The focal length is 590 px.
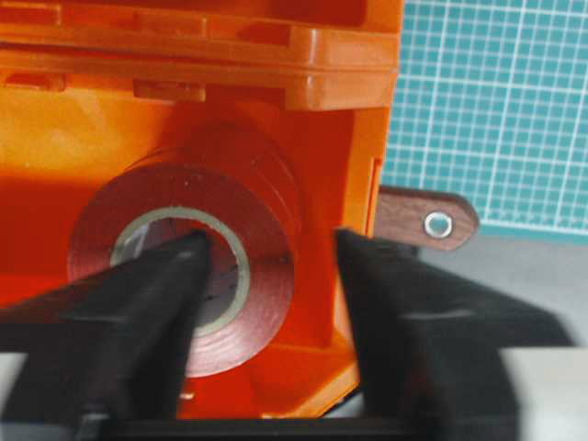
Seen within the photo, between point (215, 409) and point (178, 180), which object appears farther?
point (215, 409)

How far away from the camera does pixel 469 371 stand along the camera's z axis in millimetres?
66

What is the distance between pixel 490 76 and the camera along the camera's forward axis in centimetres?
40.7

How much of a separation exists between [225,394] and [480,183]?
312 millimetres

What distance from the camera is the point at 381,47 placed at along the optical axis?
0.161m

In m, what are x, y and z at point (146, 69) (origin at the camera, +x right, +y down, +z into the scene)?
(-0.033, -0.036, 0.141)

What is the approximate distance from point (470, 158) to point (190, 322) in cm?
36.2

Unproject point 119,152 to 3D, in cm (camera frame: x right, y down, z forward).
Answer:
(-6.1, -2.4, 21.7)

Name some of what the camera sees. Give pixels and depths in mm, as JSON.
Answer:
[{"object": "glossy orange plastic container rack", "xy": [230, 73], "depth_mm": 140}]

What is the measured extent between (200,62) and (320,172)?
0.228 feet

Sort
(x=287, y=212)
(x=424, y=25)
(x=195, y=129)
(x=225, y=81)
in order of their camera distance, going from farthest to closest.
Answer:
1. (x=424, y=25)
2. (x=195, y=129)
3. (x=287, y=212)
4. (x=225, y=81)

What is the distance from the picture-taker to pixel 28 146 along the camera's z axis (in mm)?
220

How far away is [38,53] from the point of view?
0.460ft

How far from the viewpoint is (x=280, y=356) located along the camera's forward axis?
192 mm

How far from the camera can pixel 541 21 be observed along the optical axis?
1.287 ft

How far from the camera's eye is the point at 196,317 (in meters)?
0.107

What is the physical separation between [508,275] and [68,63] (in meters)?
0.400

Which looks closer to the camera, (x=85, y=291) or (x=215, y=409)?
(x=85, y=291)
